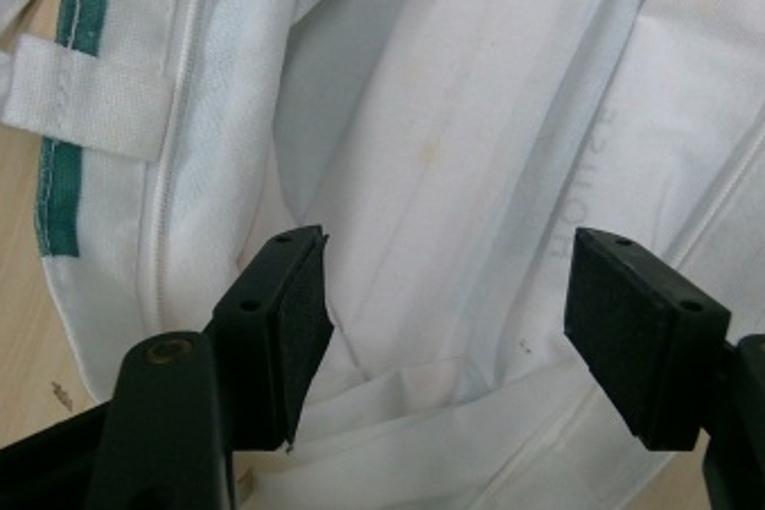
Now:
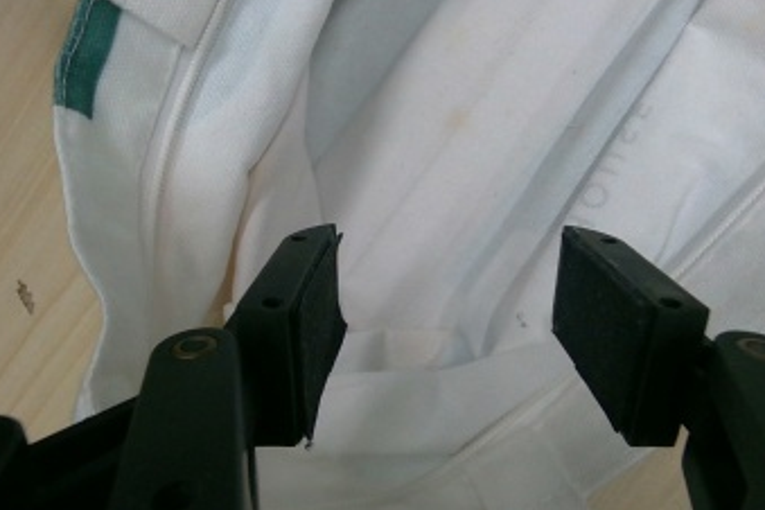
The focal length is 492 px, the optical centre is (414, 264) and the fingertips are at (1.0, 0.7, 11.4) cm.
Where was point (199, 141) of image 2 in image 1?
[184, 244]
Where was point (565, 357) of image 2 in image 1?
[577, 370]
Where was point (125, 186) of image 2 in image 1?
[124, 307]
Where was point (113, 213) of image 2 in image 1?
[119, 337]
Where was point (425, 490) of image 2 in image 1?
out of view
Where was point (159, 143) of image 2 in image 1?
[146, 256]
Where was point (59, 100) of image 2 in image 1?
[45, 250]
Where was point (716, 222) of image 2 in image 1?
[700, 213]
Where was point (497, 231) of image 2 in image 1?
[488, 255]
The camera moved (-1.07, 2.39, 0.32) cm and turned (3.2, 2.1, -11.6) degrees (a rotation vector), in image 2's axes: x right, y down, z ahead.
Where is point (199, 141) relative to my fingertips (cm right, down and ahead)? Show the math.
Same point in image 1: (184, 244)
Lens distortion: small
Without the rotation = (184, 244) rotated by (-3.2, -2.1, 11.6) degrees = (169, 223)
Shift in y = 223 − 141 = 82 px
Pixels from centre = 223 − 264 = -41 px
Depth = (focal length × move down − pixels from centre × move ahead) / shift = (492 × 2.39 − (-41) × 0.32) / 82 = (1175.88 − (-13.12)) / 82 = 1189 / 82 = 14.5 cm
Right of the camera = (x − centre x) × depth / focal length = (199 − 414) × 14.5 / 492 = -6.3 cm
Down from the camera = (y − centre y) × depth / focal length = (141 − 264) × 14.5 / 492 = -3.6 cm
Offset = (right, down, depth) − fingertips = (-6.3, -3.6, 14.5) − (1.0, 0.7, 11.4) = (-7.3, -4.3, 3.1) cm
Between the fingers? no
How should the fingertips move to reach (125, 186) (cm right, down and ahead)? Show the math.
Same point in image 1: (124, 307)
Lens distortion: small
Without the rotation = (124, 307) rotated by (-3.2, -2.1, 11.6) degrees = (93, 273)
Shift in y = 273 − 186 = 87 px
Pixels from centre = 273 − 264 = 9 px
Depth = (focal length × move down − pixels from centre × move ahead) / shift = (492 × 2.39 − 9 × 0.32) / 87 = (1175.88 − 2.88) / 87 = 1173 / 87 = 13.5 cm
Right of the camera = (x − centre x) × depth / focal length = (125 − 414) × 13.5 / 492 = -7.9 cm
Down from the camera = (y − centre y) × depth / focal length = (186 − 264) × 13.5 / 492 = -2.1 cm
Offset = (right, down, depth) − fingertips = (-7.9, -2.1, 13.5) − (1.0, 0.7, 11.4) = (-8.9, -2.8, 2.1) cm
Between the fingers? no
